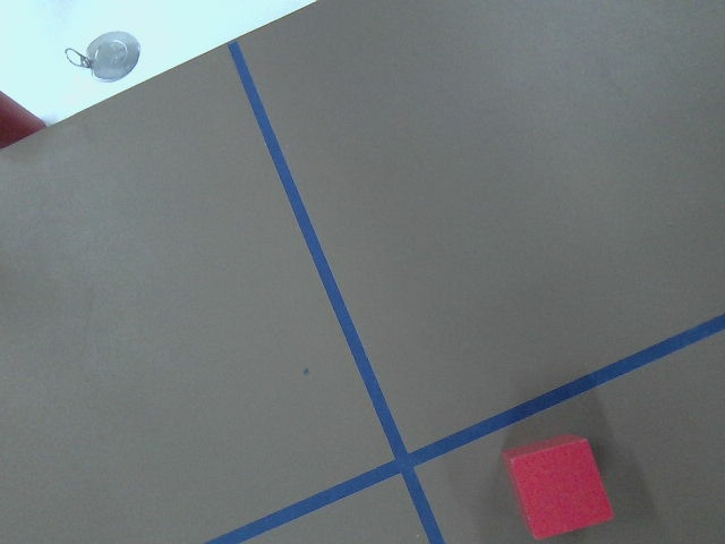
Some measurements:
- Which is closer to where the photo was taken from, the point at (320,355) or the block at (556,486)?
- The block at (556,486) is nearer the lens.
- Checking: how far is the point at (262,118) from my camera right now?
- The camera is 47.4 centimetres from the point at (262,118).
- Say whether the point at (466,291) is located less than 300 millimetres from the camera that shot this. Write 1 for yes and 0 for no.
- 0
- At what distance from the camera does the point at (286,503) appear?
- Roughly 39.8 centimetres from the viewpoint.
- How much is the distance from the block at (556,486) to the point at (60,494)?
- It's about 37.9 centimetres.
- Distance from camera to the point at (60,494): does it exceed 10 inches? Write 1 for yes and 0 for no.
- 1
